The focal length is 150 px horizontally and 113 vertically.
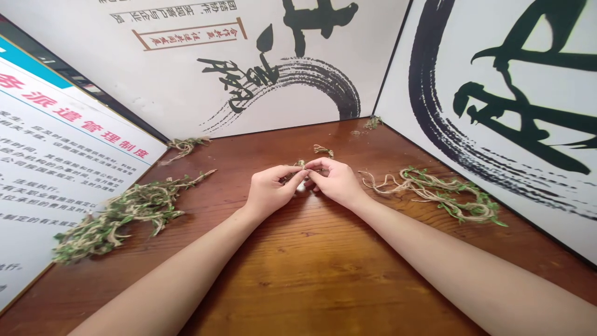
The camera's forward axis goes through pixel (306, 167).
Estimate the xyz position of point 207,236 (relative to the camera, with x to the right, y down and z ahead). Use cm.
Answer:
(-14.0, 13.0, 20.7)

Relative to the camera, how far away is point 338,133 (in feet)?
1.518

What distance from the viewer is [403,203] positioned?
270 millimetres

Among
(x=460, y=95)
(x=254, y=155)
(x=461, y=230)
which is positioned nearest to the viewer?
(x=461, y=230)

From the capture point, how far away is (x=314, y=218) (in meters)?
0.268

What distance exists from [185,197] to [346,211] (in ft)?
1.166

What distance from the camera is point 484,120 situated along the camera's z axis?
24.1 centimetres

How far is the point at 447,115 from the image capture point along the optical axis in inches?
11.54

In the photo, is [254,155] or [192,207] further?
[254,155]

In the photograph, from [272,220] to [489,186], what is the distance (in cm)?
40.2

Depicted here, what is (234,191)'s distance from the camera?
32.4 cm

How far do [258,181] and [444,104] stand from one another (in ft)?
1.325

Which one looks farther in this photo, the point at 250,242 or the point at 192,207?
the point at 192,207

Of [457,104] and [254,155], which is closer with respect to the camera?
[457,104]

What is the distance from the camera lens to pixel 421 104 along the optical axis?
1.101 feet

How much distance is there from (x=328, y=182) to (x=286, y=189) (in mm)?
71

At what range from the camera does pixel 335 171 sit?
253mm

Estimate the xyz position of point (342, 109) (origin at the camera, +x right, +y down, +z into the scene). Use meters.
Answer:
(0.117, -0.251, 0.476)

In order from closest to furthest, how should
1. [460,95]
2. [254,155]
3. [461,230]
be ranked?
[461,230], [460,95], [254,155]

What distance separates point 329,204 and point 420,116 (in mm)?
346

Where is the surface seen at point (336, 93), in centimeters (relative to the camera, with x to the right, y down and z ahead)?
(8.8, -28.7, 43.0)

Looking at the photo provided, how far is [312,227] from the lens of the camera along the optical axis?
253 mm

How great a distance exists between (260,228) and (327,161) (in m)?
0.201
